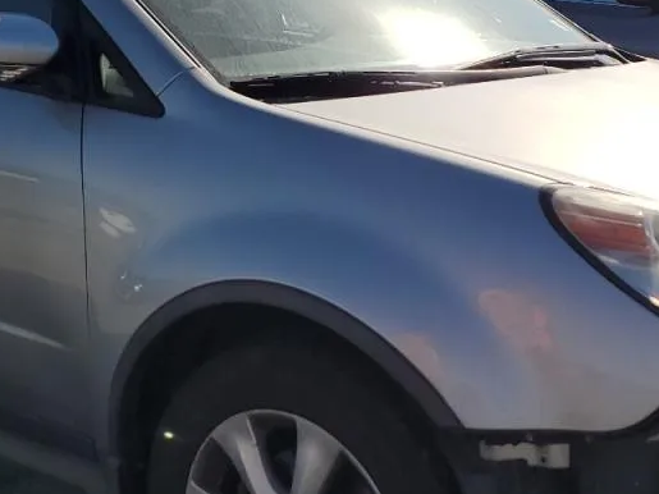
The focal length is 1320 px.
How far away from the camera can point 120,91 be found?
2893mm

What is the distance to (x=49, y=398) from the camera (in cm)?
308

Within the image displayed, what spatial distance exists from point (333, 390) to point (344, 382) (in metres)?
0.03

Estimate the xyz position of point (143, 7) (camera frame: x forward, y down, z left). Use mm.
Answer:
(2984, -543, 420)

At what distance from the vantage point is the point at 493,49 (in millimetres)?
3486

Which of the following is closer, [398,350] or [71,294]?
[398,350]

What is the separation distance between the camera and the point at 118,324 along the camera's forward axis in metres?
2.84

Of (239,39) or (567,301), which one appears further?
(239,39)

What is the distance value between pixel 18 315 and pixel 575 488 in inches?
53.9

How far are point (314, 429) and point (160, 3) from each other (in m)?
1.09

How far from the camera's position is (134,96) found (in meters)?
2.87

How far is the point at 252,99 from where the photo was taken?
2789 millimetres

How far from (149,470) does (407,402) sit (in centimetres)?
72

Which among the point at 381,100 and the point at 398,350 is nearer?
the point at 398,350

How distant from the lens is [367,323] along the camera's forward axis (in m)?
2.41

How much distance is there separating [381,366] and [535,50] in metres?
1.47

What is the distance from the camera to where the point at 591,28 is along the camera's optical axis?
27.5 ft

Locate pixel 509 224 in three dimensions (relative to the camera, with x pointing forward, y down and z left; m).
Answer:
(2.36, -0.04, -0.32)

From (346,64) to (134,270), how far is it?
725 mm

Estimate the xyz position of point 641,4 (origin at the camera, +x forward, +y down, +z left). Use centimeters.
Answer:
(694, -127, -164)

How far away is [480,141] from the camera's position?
2613 millimetres
